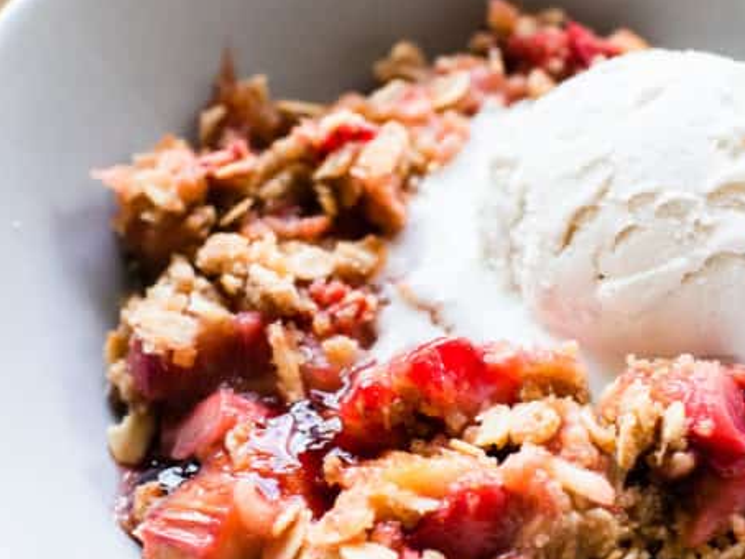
Input: For the log: distance between the dessert in bowl located at (528, 383) and the scoop of vanilla ice cream located at (681, 221)? Use a full sentence.
Output: A string stretched from the dessert in bowl located at (528, 383) to the scoop of vanilla ice cream located at (681, 221) would measure 36 mm.
Input: The scoop of vanilla ice cream: less than 710 mm from camera?
Output: yes
Input: Determine the distance from the cooked rhubarb piece located at (444, 388) to pixel (459, 178). Reply in plain English.
Output: Straight-line distance, the cooked rhubarb piece located at (444, 388) to pixel (459, 178): 58 mm.
Input: What's the z-distance of pixel (459, 178) from the camera? Use a full sentence.
Output: Looking through the camera, pixel (459, 178) is about 416 mm away.
Input: The dessert in bowl located at (528, 383) is how far from the camera? Use a full sentence.
Output: The distance between the lens and the dessert in bowl located at (528, 383) is 372 mm.
Input: Where along the depth axis is pixel (313, 346), counting from the camera? Use a full sentence.
Output: The camera sees pixel (313, 346) at a depth of 387 mm.
Input: Pixel (5, 50) is how far from the camera? Use a full sentence.
Output: The scene depth at pixel (5, 50) is 403 mm.
